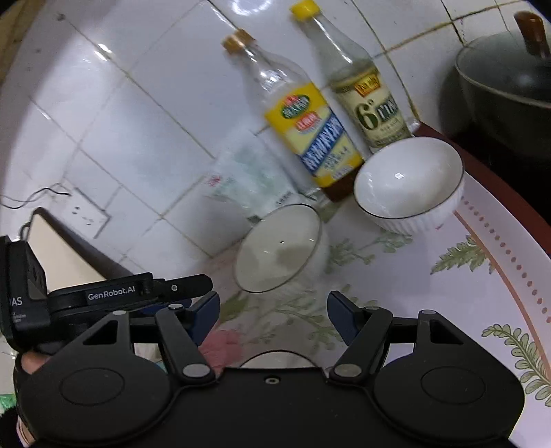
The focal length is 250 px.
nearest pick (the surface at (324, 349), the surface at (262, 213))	The surface at (324, 349).
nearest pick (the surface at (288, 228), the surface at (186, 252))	The surface at (288, 228).
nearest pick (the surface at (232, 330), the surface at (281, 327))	The surface at (281, 327).
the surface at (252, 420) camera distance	0.042m.
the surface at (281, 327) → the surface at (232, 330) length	0.085m.
